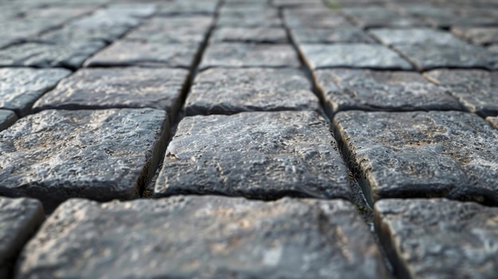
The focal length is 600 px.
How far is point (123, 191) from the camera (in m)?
0.376
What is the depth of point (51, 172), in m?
0.390
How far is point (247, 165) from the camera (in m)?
0.398
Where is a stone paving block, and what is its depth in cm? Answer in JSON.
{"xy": [254, 157], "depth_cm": 40.7}
